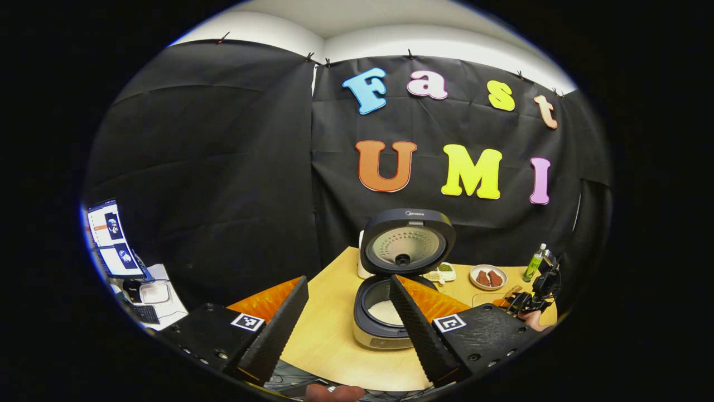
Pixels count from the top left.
Can you tell how far the spot at pixel (x=268, y=252) is from the camera? Reply in plain English.
0.879 metres.
Checking: how far is the lid-up rice cooker at (x=390, y=312) from my camera right now? Reply in plain English.
Roughly 0.401 metres from the viewpoint.
Need depth of the spot at pixel (x=386, y=127) from the camera. Reply in plain English.
Estimated at 0.904 metres.
how far away is the lid-up rice cooker at (x=390, y=312) from the spot at pixel (x=386, y=127)
Reply in plain English.
It's about 0.970 metres.
What distance separates the spot at pixel (x=437, y=219) from the camera? Reply in plain English.
Close to 0.339 metres.
